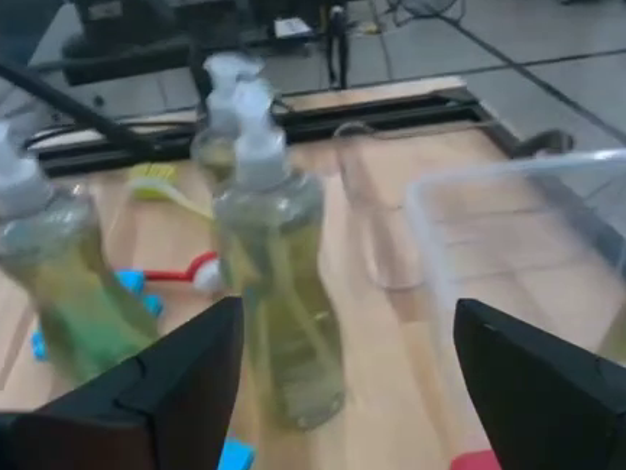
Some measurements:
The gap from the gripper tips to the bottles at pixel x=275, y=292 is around 16.3 cm.
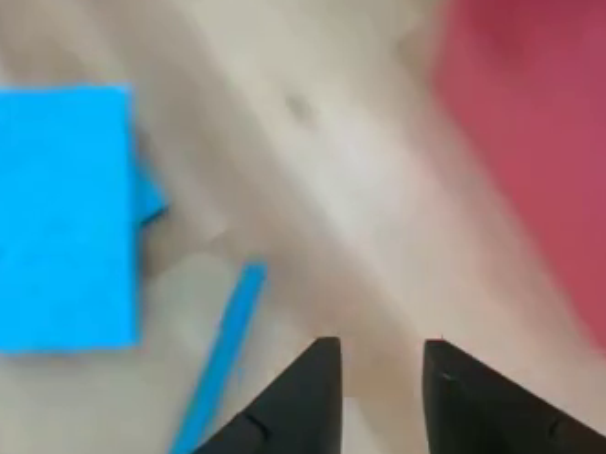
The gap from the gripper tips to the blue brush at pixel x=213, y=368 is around 17.3 cm.
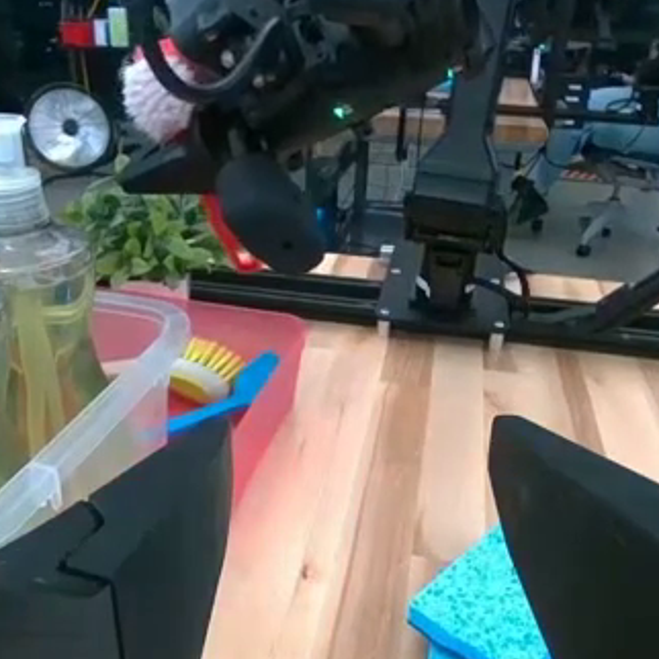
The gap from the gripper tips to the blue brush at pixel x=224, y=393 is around 40.8 cm.
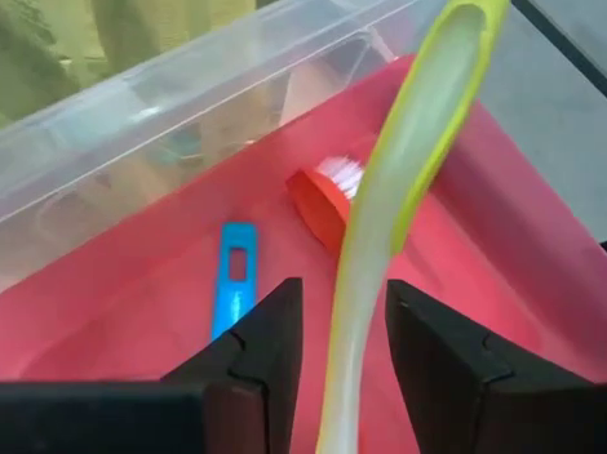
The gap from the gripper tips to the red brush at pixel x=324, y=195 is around 9.8 cm.
